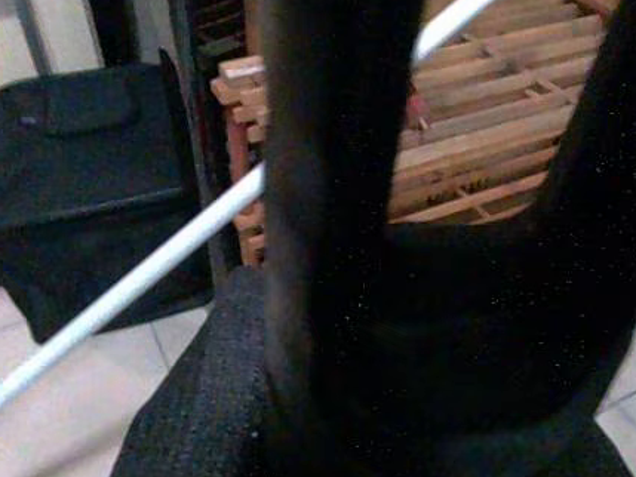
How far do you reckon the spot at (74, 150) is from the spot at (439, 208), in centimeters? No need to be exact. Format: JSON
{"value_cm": 61}

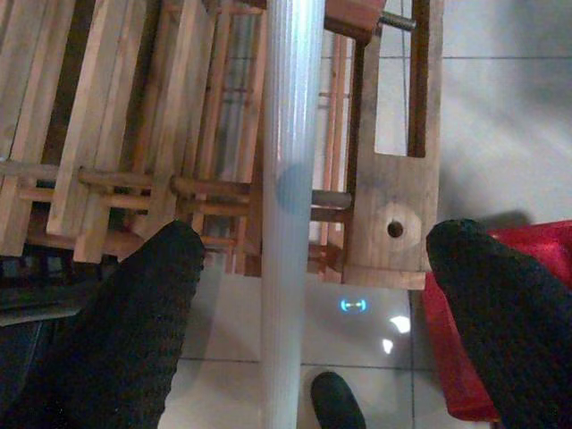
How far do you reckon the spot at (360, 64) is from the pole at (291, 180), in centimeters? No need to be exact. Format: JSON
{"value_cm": 8}

